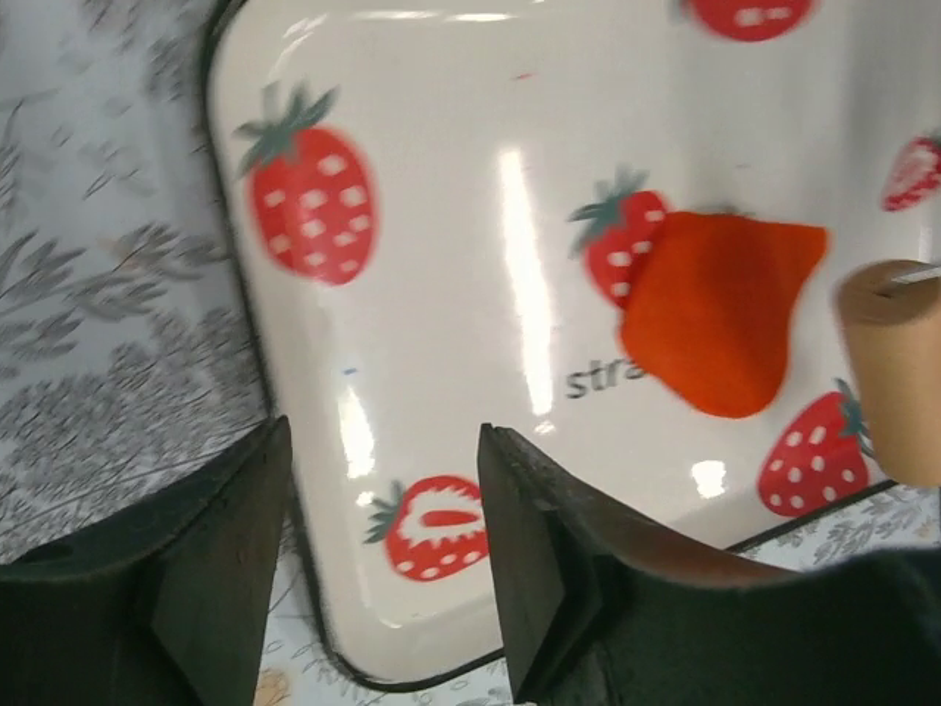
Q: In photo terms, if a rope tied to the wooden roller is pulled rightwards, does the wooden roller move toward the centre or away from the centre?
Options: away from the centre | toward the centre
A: away from the centre
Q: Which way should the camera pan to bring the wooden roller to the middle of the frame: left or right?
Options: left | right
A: right
